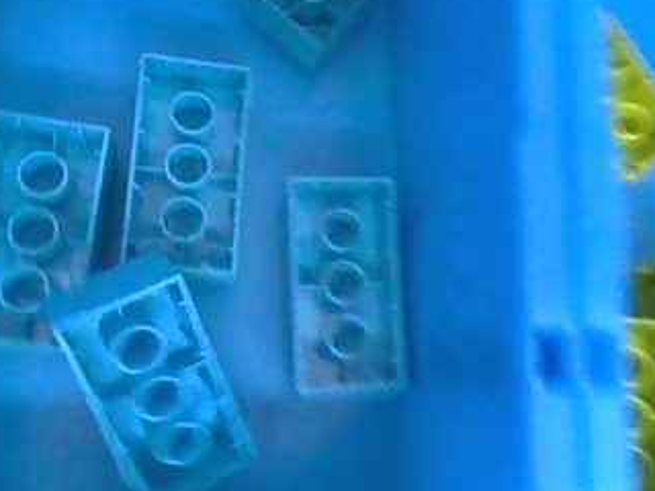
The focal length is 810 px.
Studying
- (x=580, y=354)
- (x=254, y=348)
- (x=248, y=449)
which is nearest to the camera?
(x=580, y=354)

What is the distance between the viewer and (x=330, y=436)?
9.88 inches

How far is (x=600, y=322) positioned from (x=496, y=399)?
0.092 ft

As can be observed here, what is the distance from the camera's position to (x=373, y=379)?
23.7cm

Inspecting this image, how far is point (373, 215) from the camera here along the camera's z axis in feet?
0.813

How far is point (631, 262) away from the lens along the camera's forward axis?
278mm

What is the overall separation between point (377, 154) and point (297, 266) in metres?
0.054

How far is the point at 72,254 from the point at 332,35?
0.102m

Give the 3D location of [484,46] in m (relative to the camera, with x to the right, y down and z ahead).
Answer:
(0.037, -0.047, 0.186)

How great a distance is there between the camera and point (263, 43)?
273 millimetres

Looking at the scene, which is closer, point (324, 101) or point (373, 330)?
point (373, 330)

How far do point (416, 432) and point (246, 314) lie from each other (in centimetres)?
6.6

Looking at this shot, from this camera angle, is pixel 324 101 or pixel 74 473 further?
pixel 324 101

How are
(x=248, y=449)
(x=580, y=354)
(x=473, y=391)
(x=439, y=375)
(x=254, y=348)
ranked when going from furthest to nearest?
(x=254, y=348), (x=248, y=449), (x=439, y=375), (x=473, y=391), (x=580, y=354)

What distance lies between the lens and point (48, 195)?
0.758 ft

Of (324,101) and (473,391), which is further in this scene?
(324,101)

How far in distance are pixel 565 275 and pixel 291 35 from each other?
0.135 metres

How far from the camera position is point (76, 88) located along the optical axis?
262mm

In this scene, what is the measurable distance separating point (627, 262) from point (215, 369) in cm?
15.0

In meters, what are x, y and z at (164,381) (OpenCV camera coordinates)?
(-0.043, 0.037, 0.222)

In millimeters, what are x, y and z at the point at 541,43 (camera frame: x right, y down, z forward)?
(45, -43, 167)

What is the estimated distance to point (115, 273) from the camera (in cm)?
22.4

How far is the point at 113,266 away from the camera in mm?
242
